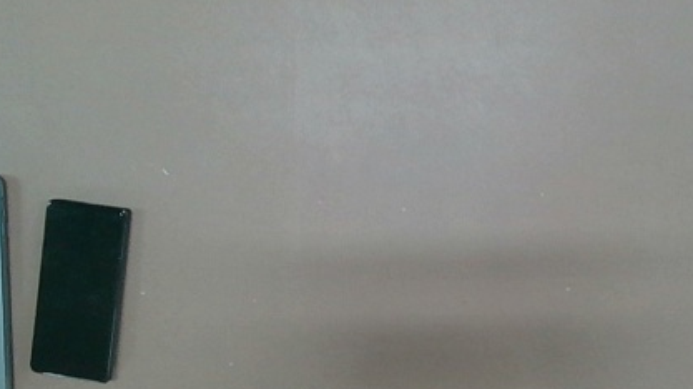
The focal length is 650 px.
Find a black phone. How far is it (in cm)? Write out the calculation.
Pixel: (87, 236)
Opposite edges: (71, 376), (89, 204)
Size in pixels = √((89 - 71)² + (376 - 204)²) = 173 px
Physical size ≈ 15.5 cm
Distance from the camera = focal length · physical size / size in pixels = 650 · 15.5 / 173 = 58.2 cm
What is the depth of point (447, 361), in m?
0.574
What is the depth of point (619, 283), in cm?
56.5
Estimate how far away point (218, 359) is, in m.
0.577
